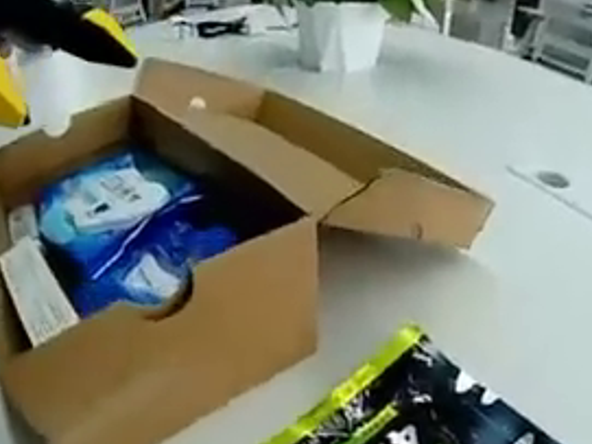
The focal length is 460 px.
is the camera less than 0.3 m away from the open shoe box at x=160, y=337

yes

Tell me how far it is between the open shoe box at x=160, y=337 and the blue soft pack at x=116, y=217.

About 0.158 m.

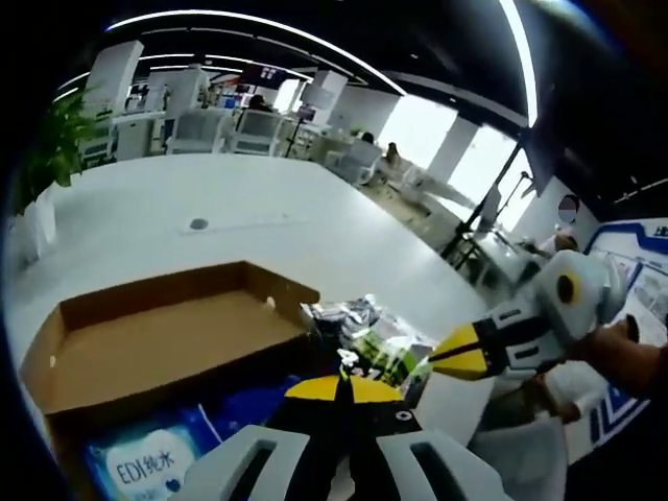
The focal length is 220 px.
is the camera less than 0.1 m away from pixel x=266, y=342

no

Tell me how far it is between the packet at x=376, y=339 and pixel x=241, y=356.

About 0.108 m.

